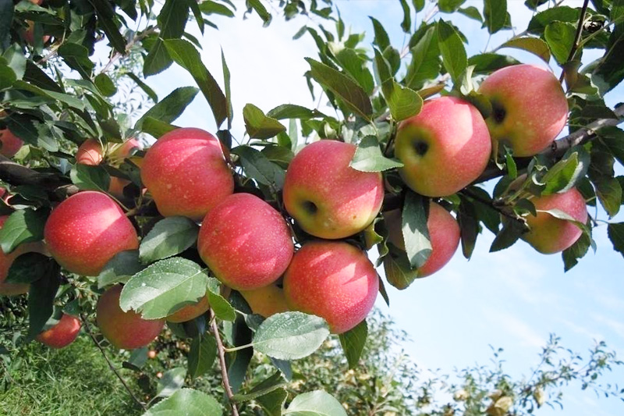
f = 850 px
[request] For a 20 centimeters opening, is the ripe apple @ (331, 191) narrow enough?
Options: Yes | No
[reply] Yes
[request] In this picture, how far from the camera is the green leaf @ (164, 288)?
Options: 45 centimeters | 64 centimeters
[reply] 64 centimeters
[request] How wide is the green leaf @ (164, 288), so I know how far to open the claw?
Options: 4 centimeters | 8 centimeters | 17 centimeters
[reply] 4 centimeters
